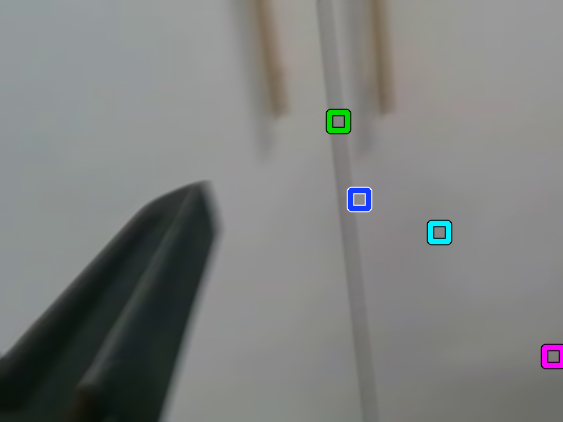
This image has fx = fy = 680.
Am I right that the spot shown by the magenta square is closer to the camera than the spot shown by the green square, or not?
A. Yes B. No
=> B. No
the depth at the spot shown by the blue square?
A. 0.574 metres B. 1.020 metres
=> A. 0.574 metres
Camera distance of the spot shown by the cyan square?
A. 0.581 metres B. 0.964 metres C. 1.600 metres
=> A. 0.581 metres
